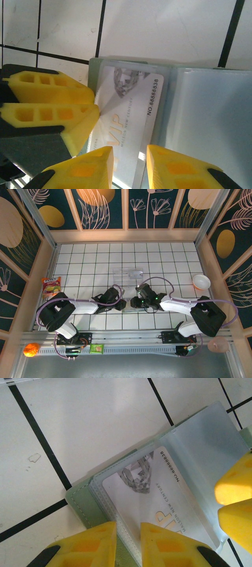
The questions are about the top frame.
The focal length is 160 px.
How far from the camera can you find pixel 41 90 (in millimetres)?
116

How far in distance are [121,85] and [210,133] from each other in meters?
0.067

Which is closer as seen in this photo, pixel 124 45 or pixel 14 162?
pixel 14 162

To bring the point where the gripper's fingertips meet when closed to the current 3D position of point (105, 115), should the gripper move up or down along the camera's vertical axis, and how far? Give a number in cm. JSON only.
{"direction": "up", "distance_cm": 1.8}

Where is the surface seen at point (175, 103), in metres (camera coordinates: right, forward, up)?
(0.033, 0.102, -0.005)

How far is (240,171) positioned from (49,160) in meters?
0.118

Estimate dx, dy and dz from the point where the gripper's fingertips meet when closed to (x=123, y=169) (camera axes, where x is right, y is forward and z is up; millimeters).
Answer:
(-4, 29, -23)

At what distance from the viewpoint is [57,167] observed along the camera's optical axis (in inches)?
2.60

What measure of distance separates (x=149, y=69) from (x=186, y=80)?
0.084 feet

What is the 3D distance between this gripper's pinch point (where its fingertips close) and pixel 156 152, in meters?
0.021

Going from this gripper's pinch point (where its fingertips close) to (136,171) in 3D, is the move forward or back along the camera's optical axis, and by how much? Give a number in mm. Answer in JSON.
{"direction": "forward", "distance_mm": 24}

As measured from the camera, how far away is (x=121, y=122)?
120 mm

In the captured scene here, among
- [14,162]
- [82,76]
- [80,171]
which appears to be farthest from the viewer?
[82,76]

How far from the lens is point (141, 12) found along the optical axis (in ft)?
0.381

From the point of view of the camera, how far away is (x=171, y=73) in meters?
0.103

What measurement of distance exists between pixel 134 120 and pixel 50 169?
0.064 meters

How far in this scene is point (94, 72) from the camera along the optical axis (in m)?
0.140

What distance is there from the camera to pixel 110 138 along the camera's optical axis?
0.417 ft

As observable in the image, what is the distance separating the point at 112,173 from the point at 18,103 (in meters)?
0.073

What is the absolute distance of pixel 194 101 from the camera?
96 millimetres

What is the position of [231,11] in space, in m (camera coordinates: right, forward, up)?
(0.060, 0.088, 0.048)

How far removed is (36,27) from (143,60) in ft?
0.504

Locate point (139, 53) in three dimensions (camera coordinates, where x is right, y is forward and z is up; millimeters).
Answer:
(11, 120, 33)

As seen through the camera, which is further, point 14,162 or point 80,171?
point 14,162

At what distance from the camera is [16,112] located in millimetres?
93

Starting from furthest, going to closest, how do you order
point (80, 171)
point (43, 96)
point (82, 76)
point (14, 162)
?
1. point (82, 76)
2. point (43, 96)
3. point (14, 162)
4. point (80, 171)
